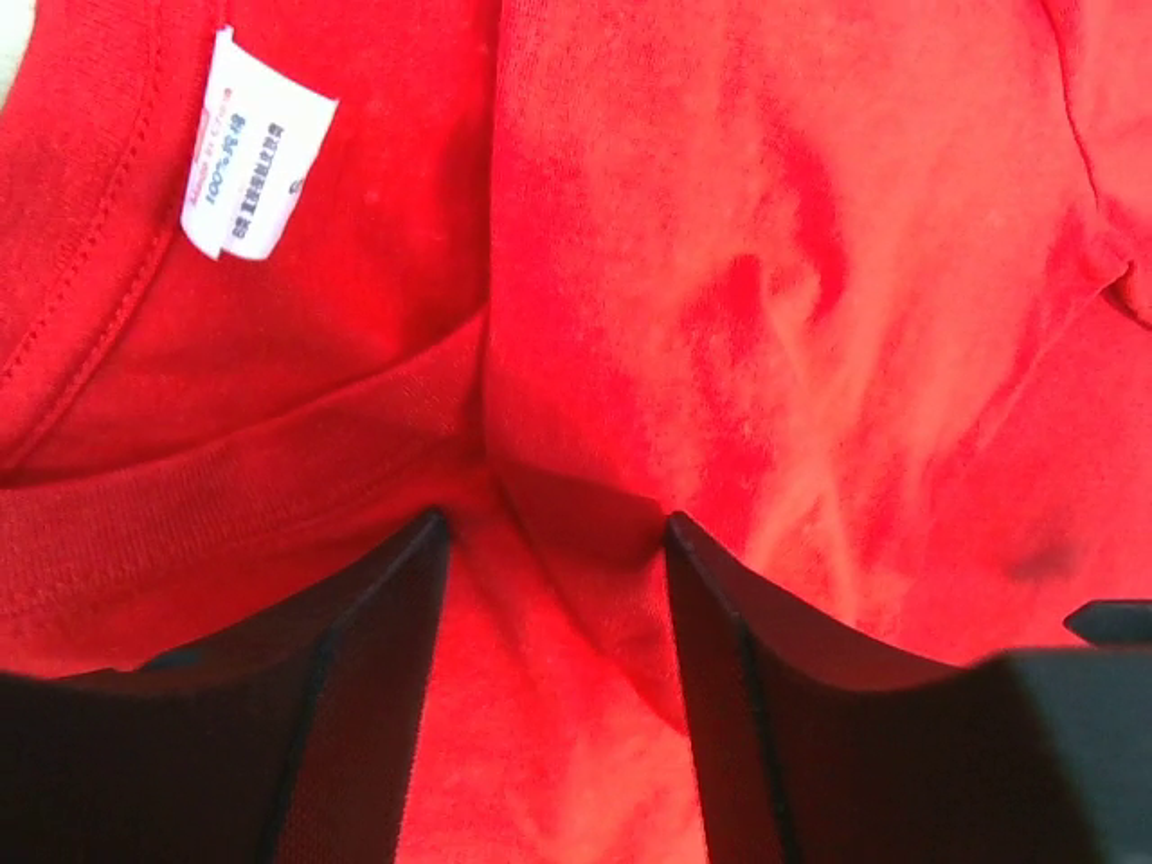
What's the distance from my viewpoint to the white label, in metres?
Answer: 0.095
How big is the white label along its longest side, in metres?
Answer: 0.026
